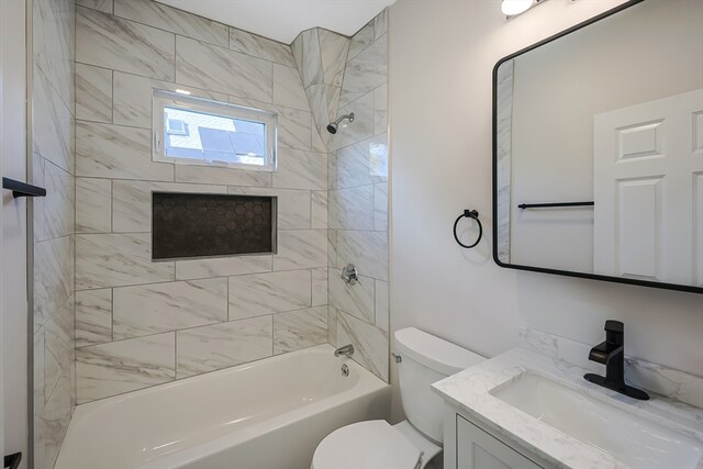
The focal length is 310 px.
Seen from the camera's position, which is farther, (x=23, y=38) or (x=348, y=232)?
(x=348, y=232)

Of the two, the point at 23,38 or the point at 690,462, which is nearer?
the point at 690,462

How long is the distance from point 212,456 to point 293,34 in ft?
8.30

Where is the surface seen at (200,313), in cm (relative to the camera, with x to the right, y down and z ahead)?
(-99, 52, 206)

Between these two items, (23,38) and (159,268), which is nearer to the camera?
(23,38)

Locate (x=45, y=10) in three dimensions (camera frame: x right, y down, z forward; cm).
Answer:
(-117, -86, 120)

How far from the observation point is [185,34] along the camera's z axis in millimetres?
1983

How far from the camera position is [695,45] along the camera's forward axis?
84cm

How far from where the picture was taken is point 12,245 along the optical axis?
859 mm

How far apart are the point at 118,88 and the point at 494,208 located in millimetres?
2134

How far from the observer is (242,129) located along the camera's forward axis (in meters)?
2.27

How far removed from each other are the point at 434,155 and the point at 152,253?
69.6 inches

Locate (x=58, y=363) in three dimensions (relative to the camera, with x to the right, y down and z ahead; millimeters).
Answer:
(-1296, 569, 1388)

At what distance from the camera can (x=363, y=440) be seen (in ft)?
4.60

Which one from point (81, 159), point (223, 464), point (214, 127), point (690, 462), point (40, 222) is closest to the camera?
point (690, 462)

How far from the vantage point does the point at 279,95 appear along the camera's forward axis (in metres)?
2.31

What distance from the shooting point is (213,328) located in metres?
2.10

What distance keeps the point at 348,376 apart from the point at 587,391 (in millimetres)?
1477

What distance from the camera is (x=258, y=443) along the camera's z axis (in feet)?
4.85

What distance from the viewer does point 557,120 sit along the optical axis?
1.12m

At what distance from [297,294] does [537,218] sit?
5.70 feet

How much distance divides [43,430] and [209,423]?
0.98 meters

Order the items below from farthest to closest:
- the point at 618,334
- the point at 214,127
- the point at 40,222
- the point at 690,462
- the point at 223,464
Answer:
the point at 214,127 → the point at 223,464 → the point at 40,222 → the point at 618,334 → the point at 690,462
